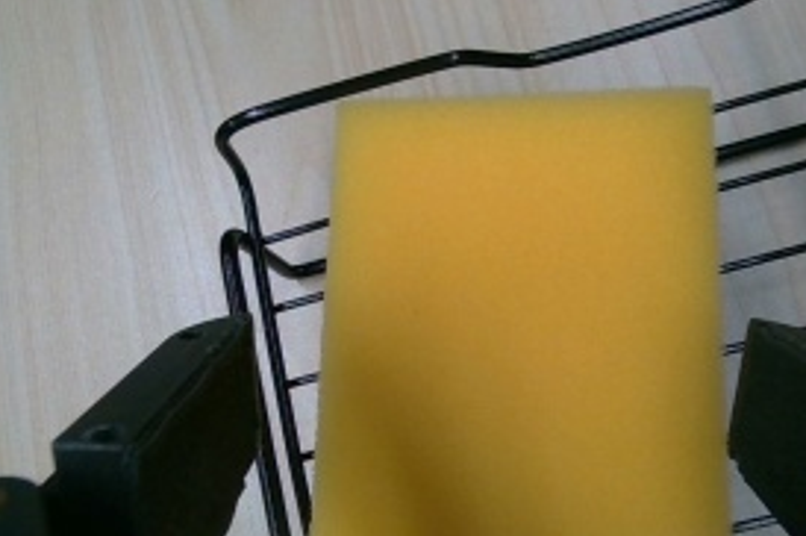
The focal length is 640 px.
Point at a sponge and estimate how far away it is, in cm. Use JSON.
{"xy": [522, 378], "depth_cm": 10.9}
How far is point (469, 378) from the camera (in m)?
0.110
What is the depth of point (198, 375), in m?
0.076
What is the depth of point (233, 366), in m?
0.083
